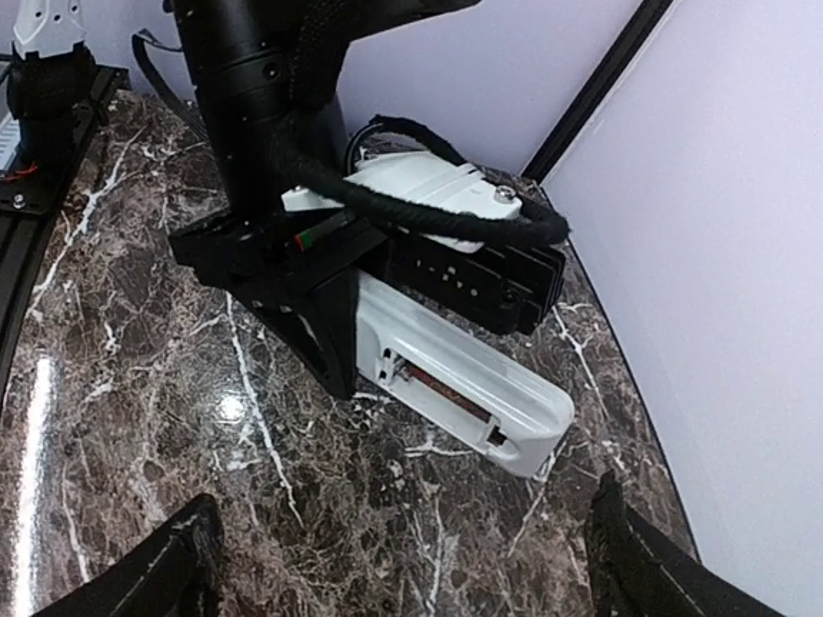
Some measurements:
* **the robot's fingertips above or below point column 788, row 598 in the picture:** above
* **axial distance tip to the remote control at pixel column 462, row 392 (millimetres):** 81
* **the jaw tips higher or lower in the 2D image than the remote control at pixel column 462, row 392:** lower
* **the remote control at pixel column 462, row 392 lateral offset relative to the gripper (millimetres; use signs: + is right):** +22
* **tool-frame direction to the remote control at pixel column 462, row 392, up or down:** down
